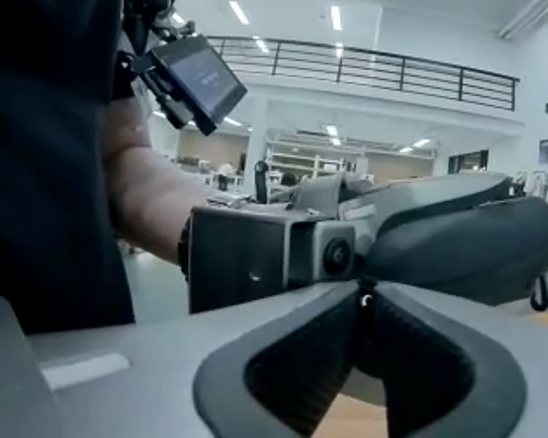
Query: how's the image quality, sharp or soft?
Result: It's fairly soft, with little fine detail in the background.
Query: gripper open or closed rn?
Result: closed, or very nearly
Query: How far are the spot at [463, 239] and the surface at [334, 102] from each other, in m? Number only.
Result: 4.47
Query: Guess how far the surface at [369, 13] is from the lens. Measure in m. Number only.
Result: 3.53
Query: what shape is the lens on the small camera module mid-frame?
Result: The lens is round.
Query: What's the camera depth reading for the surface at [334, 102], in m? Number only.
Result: 4.04
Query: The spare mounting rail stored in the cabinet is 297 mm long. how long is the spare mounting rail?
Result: 297 mm
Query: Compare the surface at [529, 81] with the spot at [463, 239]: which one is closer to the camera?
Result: spot at [463, 239]
